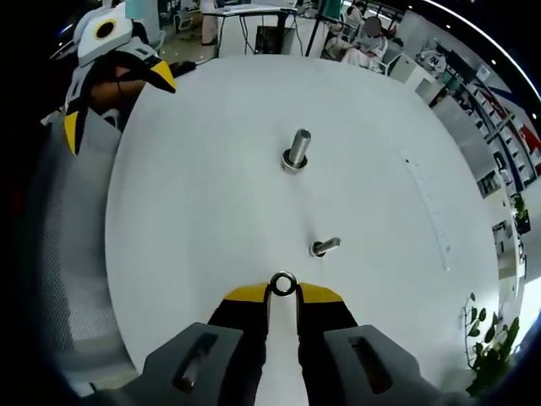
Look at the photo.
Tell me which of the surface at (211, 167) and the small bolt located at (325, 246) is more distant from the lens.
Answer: That would be the surface at (211, 167).
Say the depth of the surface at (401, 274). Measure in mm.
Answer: Maybe 212 mm.
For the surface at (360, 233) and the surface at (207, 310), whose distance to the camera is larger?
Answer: Farther: the surface at (360, 233)
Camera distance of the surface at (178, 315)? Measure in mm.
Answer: 158 mm.
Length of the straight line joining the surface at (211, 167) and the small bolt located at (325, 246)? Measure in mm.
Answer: Approximately 180 mm.
